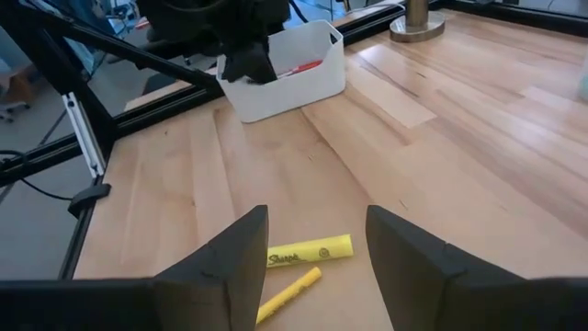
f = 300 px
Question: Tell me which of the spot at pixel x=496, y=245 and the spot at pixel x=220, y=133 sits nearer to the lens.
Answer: the spot at pixel x=496, y=245

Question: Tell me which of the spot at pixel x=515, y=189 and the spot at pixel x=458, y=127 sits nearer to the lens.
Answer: the spot at pixel x=515, y=189

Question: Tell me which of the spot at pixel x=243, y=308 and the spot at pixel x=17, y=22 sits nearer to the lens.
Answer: the spot at pixel x=243, y=308

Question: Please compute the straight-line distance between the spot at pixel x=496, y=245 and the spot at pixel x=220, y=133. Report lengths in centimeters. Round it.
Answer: 39 centimeters

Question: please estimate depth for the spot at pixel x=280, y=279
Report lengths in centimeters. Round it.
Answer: 26 centimeters

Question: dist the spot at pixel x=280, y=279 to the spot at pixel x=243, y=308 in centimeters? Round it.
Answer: 20 centimeters

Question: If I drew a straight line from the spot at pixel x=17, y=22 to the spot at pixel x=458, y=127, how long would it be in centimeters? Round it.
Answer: 62 centimeters

